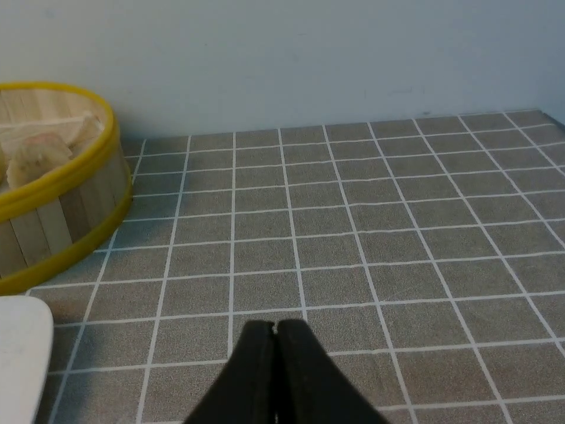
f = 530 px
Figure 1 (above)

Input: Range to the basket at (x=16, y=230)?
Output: ~35.6 centimeters.
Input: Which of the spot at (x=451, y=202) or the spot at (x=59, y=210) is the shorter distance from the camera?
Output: The spot at (x=59, y=210).
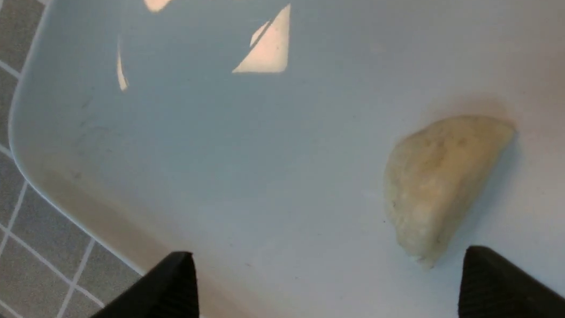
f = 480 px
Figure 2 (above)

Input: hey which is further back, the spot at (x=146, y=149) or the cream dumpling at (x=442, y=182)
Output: The spot at (x=146, y=149).
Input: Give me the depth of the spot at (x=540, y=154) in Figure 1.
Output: ~49.8 centimeters.
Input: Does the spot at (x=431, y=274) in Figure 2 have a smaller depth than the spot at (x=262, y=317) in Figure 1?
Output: Yes.
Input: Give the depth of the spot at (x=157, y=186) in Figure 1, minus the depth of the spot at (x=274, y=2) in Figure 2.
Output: 29.5 centimeters.
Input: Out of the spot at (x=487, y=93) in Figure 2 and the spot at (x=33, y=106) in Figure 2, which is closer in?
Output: The spot at (x=487, y=93) in Figure 2.
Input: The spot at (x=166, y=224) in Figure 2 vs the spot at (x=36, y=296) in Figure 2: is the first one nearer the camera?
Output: Yes.
